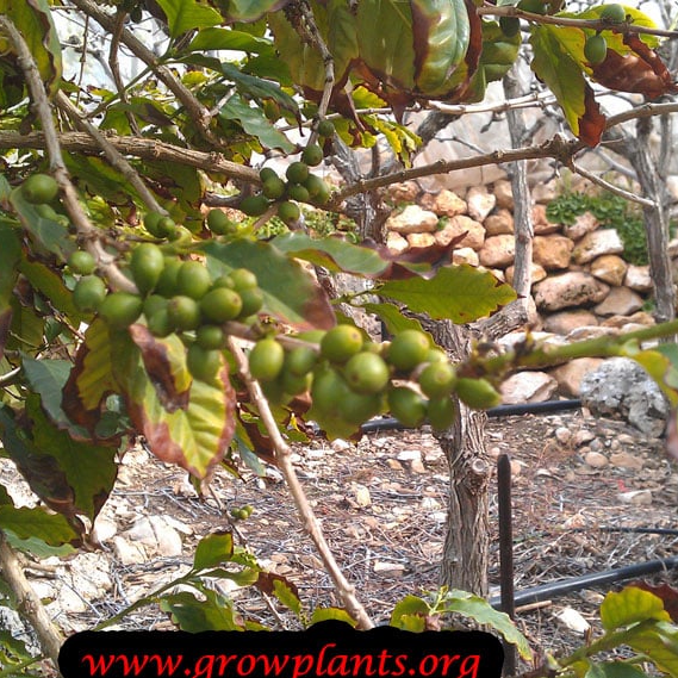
Calculate the distance from the black irrigation pipe seen at 578,404 to the limestone rock seen at 626,396. 0.31 m.
Pixel 579,51 to the drip irrigation hose seen at 596,580, how far? 1.52 m.
Judging from the image, how far is pixel 580,222 from pixel 418,404? 5.24 m.
hey which is further back, the limestone rock seen at 626,396 or pixel 418,404 The limestone rock seen at 626,396.
what is distance of the drip irrigation hose seen at 596,580 to the camera 2.82 m.
Is pixel 579,51 more in the foreground than the black irrigation pipe seen at 578,404? Return a boolean. True
Let me know the depth of pixel 280,185. 1.58 m.
Judge whether pixel 580,222 lies more than 4 m away from the camera. Return a boolean. True
